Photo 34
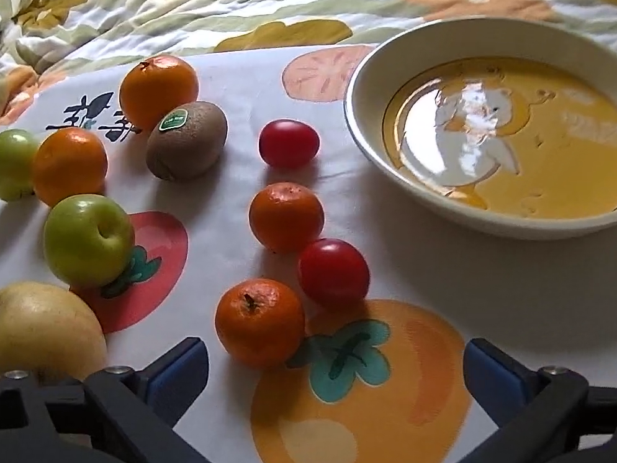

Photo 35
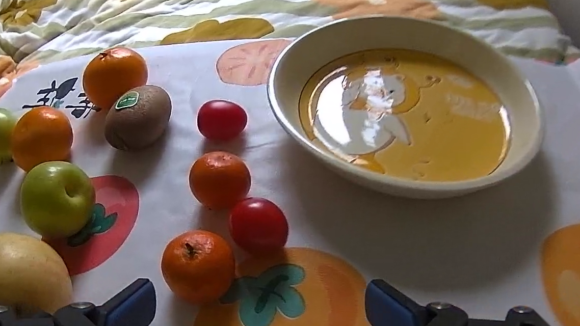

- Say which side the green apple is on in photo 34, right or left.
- left
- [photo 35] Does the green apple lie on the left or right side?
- left
